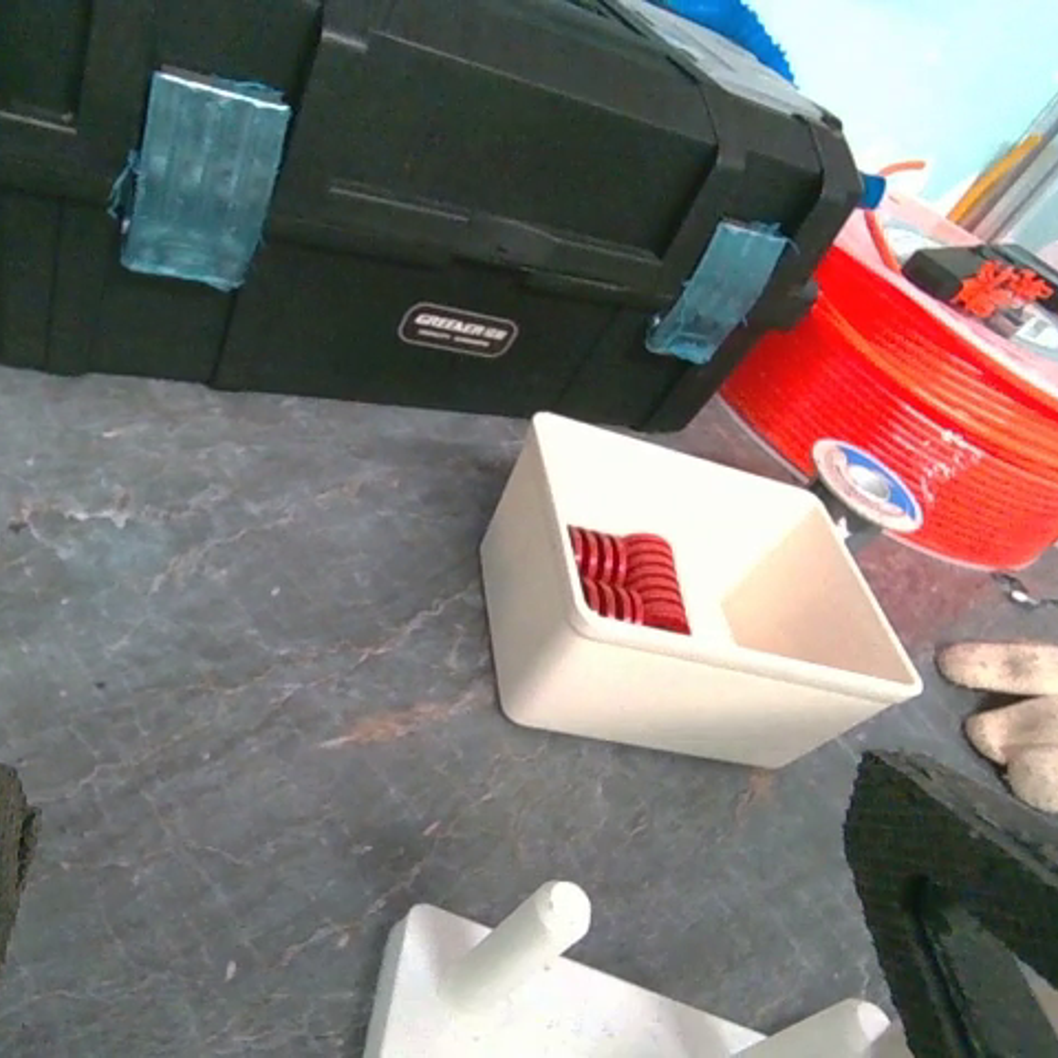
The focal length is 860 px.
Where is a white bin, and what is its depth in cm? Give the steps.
Pixel: (721, 688)
Edge pixels: (482, 553), (919, 682)
Size in the image = sqrt((919 - 482)^2 + (682 - 553)^2) = 456 px
Physical size: about 17.5 cm
Depth = focal length * physical size / size in the image = 860 * 17.5 / 456 = 33.0 cm
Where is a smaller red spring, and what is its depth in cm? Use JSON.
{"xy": [629, 574], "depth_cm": 37.1}
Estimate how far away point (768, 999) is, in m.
0.28
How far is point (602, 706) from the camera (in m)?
0.31
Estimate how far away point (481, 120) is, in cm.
34.2
